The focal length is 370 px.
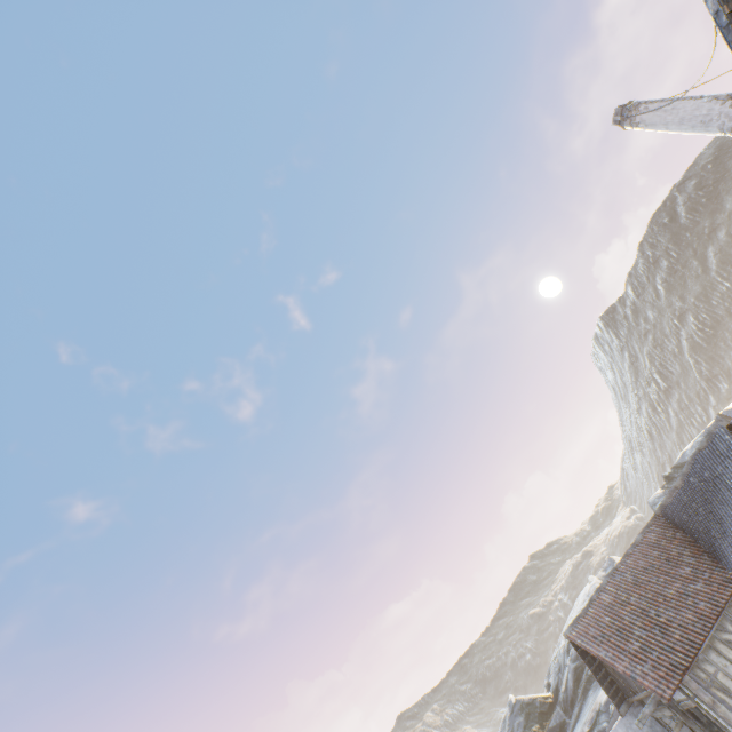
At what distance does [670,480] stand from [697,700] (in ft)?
79.4

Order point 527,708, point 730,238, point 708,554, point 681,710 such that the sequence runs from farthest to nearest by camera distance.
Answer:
point 730,238, point 527,708, point 708,554, point 681,710

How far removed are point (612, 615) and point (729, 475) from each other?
7.38m

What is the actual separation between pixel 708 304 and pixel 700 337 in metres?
7.16

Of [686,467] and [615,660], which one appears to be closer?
[615,660]

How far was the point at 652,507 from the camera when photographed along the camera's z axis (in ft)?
104

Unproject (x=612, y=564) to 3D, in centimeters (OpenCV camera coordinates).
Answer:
(2150, 1731, 3192)

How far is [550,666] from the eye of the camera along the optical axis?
34500 mm

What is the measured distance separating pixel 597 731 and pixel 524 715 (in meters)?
9.41

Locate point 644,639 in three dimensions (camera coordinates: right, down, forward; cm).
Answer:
(1052, 1034, 1382)

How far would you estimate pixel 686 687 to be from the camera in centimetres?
1223

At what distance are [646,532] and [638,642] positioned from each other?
5.76 m

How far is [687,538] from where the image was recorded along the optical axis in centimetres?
1631

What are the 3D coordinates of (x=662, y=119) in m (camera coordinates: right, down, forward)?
(8.59, -7.13, 10.59)

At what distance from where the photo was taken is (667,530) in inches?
681

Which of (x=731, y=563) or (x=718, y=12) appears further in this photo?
(x=731, y=563)

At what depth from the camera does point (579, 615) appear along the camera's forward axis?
16203 millimetres

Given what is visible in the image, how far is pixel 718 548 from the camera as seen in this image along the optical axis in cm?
1450

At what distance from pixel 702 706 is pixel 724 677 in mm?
1204

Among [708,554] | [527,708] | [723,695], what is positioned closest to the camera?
[723,695]

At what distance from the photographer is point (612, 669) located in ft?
50.8

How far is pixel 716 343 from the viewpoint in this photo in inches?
3000

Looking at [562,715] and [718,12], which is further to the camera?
[562,715]
